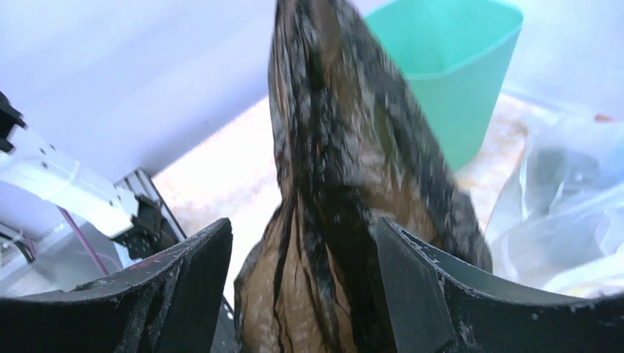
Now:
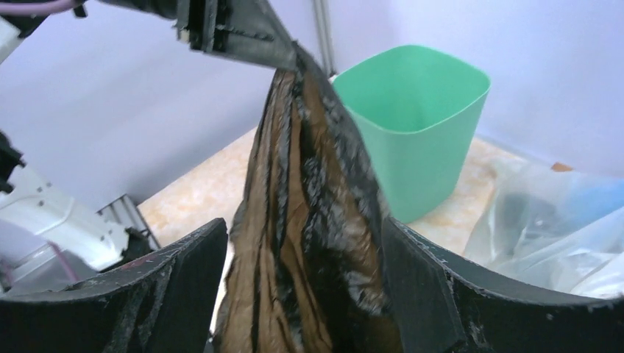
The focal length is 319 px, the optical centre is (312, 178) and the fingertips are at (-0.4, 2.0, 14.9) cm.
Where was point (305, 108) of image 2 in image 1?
[312, 30]
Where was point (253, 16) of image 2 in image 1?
out of view
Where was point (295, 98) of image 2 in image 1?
[300, 15]
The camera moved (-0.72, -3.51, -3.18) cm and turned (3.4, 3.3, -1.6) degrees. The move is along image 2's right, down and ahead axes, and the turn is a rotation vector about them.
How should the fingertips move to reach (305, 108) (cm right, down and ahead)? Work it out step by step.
Same point in image 1: (312, 30)
Lens distortion: small
Corrected for the turn = (312, 30) rotated by (-3.4, -3.3, 1.6) degrees = (298, 52)
Shift in y = 52 - 108 = -56 px
Pixels from centre = 52 - 178 = -126 px
Depth = (focal length · move down - pixels from centre · move ahead) / shift = (319 · (-3.51) - (-126) · (-3.18)) / (-56) = (-1119.69 - 400.68) / (-56) = -1520.37 / (-56) = 27.1 cm
Right of the camera = (x - centre x) · depth / focal length = (305 - 312) · 27.1 / 319 = -0.6 cm
Down from the camera = (y - centre y) · depth / focal length = (108 - 178) · 27.1 / 319 = -5.9 cm
Offset = (right, down, depth) - fingertips = (-0.6, -5.9, 27.1) - (-0.4, 2.0, 14.9) = (-0.2, -7.9, 12.2) cm
Would the fingertips close on that exact spot? no
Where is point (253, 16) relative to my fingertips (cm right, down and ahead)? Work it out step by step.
Same point in image 1: out of view, so can't triangulate
Depth by eye ≈ 26.1 cm
Right of the camera ≈ -4.9 cm
Down from the camera ≈ -13.4 cm
Offset = (right, down, depth) - fingertips = (-4.9, -13.4, 26.1) - (-0.4, 2.0, 14.9) = (-4.5, -15.4, 11.2) cm
Would the fingertips close on that exact spot? no
